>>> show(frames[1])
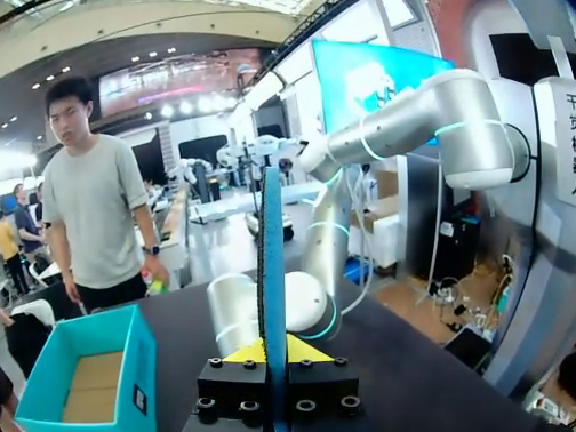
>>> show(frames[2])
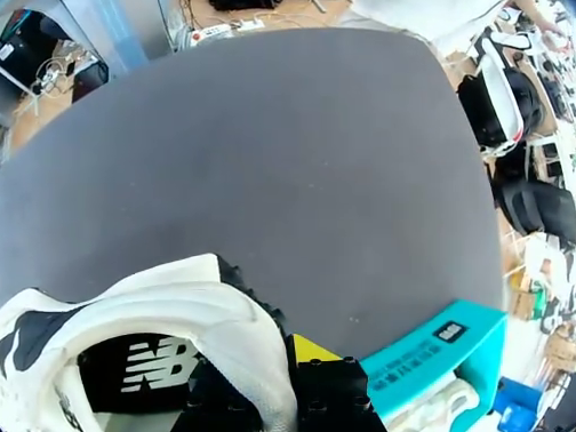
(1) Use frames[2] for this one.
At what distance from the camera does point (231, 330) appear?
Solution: 0.3 ft
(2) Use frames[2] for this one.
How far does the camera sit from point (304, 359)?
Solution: 0.3 ft
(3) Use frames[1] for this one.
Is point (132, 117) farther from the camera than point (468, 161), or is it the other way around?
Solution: point (132, 117)
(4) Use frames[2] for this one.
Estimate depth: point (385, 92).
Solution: 1.4 ft
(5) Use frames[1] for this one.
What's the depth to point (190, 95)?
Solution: 17.5 ft
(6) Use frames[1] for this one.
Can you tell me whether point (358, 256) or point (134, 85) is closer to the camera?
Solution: point (358, 256)
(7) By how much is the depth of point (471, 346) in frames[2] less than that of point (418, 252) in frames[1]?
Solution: 5.3 ft
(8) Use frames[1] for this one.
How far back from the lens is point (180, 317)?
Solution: 2.2 ft
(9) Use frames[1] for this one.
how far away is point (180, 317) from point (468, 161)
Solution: 2.7 ft
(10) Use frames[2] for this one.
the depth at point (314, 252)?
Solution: 1.2 ft
